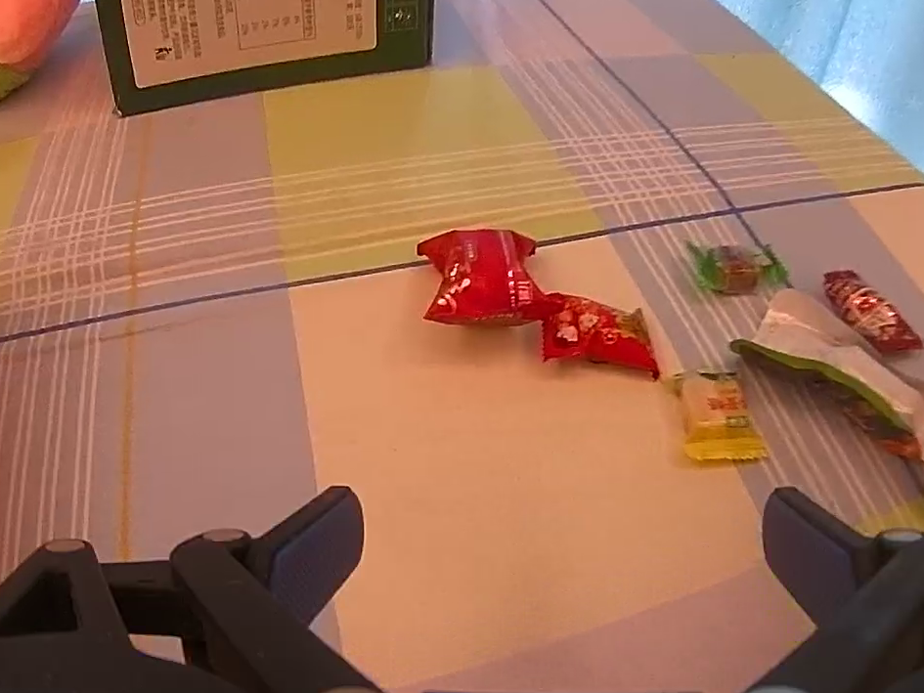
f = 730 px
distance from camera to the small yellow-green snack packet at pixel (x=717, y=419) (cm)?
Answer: roughly 26.3 cm
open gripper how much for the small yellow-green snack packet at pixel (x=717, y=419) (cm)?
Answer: roughly 2.5 cm
